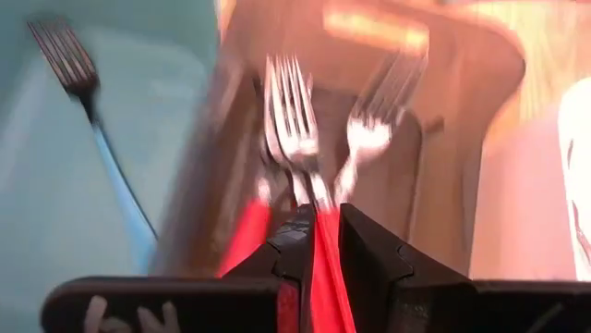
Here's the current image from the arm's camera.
Which way in the image, up or down, should the robot move the teal bin near [72, 234] to put it at the fork near [292, 104]? up
Right or left — which way should the gripper go to back away from the fork near [292, 104]? right
Pretend the robot grabs the teal bin near [72, 234] and brings it to the fork near [292, 104]. Does the gripper carry it left or right in the frame? right
Moving the gripper 10 cm ahead, are its fingertips carried past the teal bin near [72, 234]? Yes or no? yes
